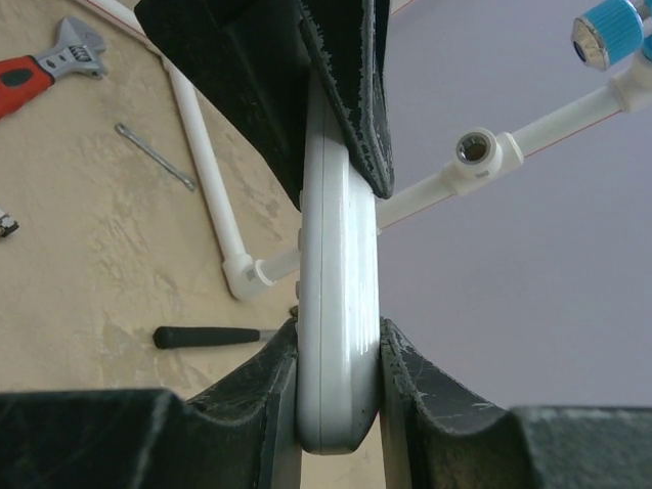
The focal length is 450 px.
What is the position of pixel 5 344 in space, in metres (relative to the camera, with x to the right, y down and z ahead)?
(-0.205, 0.064, 0.292)

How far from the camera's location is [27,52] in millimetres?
428

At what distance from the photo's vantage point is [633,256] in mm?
595

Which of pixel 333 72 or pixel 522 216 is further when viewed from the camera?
pixel 522 216

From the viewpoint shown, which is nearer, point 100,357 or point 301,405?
point 301,405

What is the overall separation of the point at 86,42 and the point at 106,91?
0.171ft

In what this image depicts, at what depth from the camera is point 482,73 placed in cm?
65.0

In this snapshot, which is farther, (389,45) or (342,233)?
(389,45)

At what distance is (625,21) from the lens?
25.3cm

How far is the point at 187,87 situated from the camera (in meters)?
0.600

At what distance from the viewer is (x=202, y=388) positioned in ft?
1.332

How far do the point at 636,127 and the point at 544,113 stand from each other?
120mm

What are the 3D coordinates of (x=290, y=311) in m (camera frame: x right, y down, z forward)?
(-0.046, 0.089, 0.590)

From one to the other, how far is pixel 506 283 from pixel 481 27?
386 mm

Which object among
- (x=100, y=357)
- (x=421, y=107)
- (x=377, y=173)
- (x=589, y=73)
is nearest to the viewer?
(x=377, y=173)

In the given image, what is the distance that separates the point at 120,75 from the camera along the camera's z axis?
1.742ft

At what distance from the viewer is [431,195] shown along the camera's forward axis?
1.320 feet

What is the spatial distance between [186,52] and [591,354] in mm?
701

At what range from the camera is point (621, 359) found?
0.617m

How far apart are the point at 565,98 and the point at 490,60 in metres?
0.120

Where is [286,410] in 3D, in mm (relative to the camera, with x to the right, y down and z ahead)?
(-8, 34, 91)

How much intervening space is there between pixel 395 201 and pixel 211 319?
0.726 feet

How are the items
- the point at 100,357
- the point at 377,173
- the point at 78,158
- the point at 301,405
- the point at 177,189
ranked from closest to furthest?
the point at 301,405, the point at 377,173, the point at 100,357, the point at 78,158, the point at 177,189
